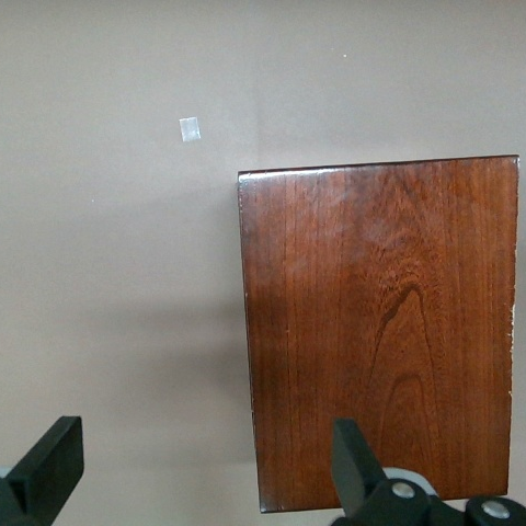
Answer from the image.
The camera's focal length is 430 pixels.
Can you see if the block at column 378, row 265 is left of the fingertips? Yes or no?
No.

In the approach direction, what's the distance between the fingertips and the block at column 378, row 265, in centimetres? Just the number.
23.5

